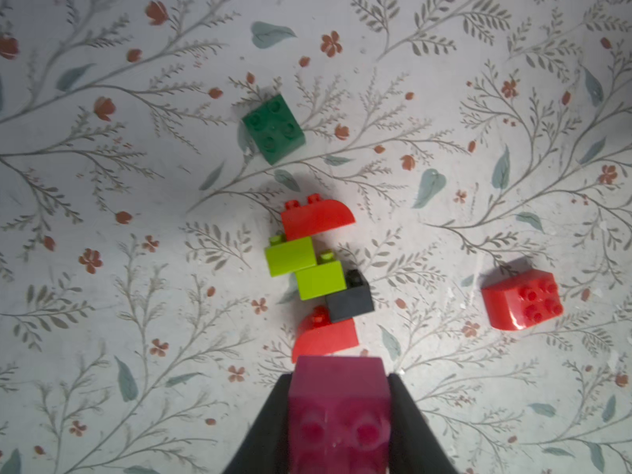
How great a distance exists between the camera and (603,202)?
0.652 feet

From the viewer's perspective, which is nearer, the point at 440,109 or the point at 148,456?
the point at 440,109

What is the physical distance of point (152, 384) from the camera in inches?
8.53

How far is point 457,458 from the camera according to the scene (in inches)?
8.48

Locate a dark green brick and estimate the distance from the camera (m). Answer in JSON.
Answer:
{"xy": [273, 128], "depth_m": 0.183}

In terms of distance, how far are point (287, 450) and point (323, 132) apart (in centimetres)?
18.2

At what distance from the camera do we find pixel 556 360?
20.8 cm

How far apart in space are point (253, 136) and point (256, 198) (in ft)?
0.141

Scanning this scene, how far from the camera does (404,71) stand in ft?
0.645

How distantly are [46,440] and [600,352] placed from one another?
0.453 meters

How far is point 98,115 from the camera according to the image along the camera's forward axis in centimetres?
20.4

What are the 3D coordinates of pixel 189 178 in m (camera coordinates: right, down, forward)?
(-0.093, -0.041, 0.206)

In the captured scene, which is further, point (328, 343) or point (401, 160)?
point (401, 160)

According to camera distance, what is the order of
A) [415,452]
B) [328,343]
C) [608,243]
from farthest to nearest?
[608,243], [328,343], [415,452]

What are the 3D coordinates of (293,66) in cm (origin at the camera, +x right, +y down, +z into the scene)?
(-1.6, -11.9, 19.9)

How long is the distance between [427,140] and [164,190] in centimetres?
20.3

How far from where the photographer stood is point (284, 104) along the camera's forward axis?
18.2cm

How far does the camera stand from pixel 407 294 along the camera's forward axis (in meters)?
0.208

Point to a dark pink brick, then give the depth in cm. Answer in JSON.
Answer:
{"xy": [337, 377], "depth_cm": 8.3}
